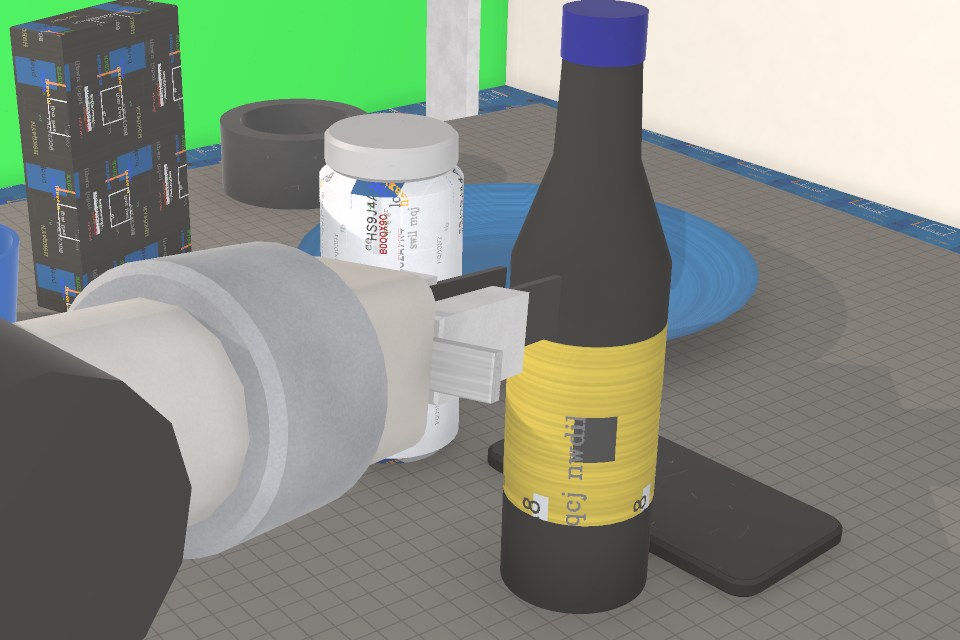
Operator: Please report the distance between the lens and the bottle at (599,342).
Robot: Approximately 54.2 cm.
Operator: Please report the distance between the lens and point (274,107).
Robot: Approximately 106.8 cm.
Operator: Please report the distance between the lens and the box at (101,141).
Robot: Approximately 81.4 cm.
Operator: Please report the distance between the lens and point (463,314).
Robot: Approximately 43.7 cm.
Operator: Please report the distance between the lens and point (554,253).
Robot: Approximately 53.7 cm.
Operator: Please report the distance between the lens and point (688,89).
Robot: Approximately 393.4 cm.
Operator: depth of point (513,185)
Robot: Approximately 99.4 cm.
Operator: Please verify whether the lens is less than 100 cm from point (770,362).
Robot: Yes.
